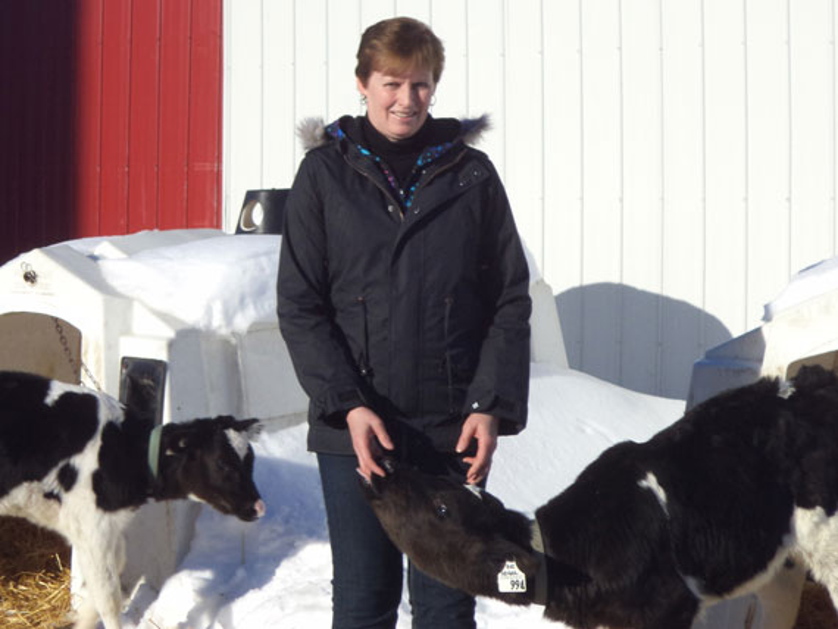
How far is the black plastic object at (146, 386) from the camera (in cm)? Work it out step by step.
Edge pixels: (154, 359), (154, 423)
True span ≈ 27.2 cm
Apparent span = 423 - 359 = 64 px
Focal length ≈ 1170 px
Depth = focal length * true span / apparent span = 1170 * 27.2 / 64 = 497.2 cm
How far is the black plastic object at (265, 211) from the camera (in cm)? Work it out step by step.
Edge pixels: (235, 232), (289, 189)
True span ≈ 38.4 cm
Apparent span = sqrt((289 - 235)^2 + (232 - 189)^2) = 69 px
Depth = focal length * true span / apparent span = 1170 * 38.4 / 69 = 651.1 cm
